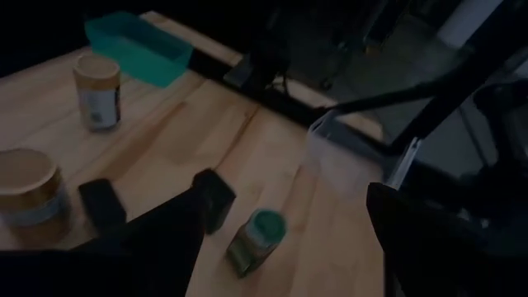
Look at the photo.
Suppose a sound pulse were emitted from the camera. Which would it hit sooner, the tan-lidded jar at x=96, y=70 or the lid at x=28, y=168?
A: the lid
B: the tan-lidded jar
A: the lid
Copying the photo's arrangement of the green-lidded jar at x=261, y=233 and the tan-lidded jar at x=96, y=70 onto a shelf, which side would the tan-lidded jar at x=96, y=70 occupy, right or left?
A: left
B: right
A: left
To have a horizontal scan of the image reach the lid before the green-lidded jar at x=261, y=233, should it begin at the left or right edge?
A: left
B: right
A: left
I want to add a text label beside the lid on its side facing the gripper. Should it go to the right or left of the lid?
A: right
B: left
A: right
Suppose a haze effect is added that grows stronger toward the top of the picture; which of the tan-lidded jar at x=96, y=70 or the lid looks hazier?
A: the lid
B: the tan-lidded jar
B: the tan-lidded jar
